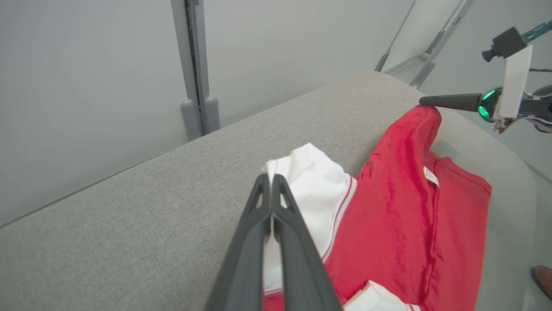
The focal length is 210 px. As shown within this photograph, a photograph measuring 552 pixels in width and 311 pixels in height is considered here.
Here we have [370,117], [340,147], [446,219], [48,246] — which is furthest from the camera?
[370,117]

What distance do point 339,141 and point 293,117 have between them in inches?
4.06

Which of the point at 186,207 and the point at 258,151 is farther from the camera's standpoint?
the point at 258,151

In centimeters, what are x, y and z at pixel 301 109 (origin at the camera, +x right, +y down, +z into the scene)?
(5.4, -11.6, 44.3)

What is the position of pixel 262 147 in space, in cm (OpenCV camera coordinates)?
(-2.2, -2.8, 35.2)

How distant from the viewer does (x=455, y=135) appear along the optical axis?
0.419 metres

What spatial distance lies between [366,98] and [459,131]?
20.1cm

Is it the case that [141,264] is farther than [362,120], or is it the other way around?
[362,120]

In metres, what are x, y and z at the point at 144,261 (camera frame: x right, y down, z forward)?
(-0.138, 0.103, 0.218)

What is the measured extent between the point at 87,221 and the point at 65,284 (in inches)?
2.73

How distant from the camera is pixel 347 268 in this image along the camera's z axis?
0.760 feet

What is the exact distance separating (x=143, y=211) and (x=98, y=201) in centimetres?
6.2

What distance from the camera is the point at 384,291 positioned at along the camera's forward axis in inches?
8.48

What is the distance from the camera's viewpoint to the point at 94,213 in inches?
9.78

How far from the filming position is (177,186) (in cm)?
28.6

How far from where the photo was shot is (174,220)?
252mm

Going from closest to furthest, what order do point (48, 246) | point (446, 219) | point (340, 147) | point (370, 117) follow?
point (48, 246), point (446, 219), point (340, 147), point (370, 117)

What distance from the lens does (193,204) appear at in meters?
0.270

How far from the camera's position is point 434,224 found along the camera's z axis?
27.1 cm

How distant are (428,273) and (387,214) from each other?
77 mm

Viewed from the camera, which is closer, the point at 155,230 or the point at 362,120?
the point at 155,230

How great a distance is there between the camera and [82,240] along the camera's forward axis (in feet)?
0.739

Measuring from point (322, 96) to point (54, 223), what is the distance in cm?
50.0
